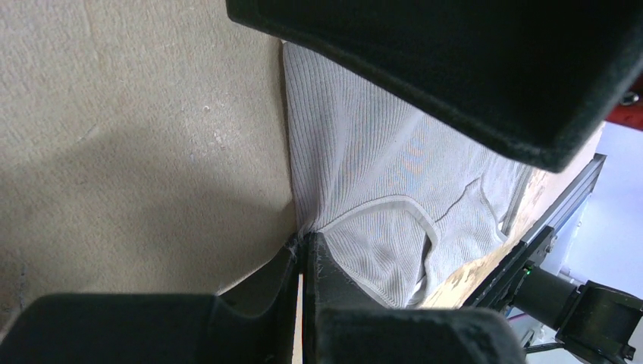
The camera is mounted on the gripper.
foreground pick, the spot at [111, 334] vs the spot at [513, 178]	The spot at [111, 334].
